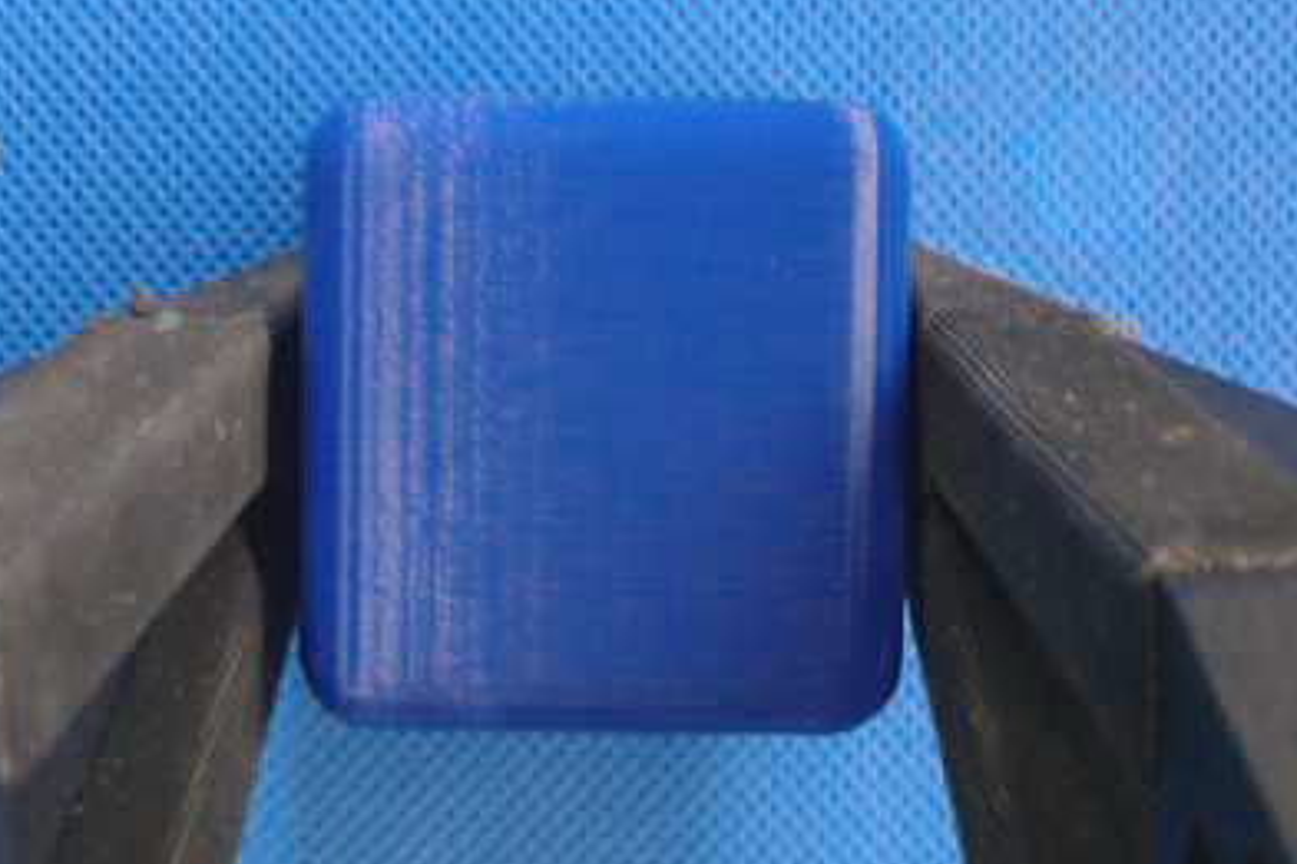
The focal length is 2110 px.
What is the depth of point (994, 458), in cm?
12.0
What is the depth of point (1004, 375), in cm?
12.5
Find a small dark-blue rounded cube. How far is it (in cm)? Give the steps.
Pixel: (603, 412)
Edge pixels: (601, 730), (610, 104)
Apparent span = √((610 − 601)² + (730 − 104)²) = 626 px
True span ≈ 3.9 cm
Distance = focal length × true span / apparent span = 2110 × 3.9 / 626 = 13.1 cm
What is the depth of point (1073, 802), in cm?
12.4
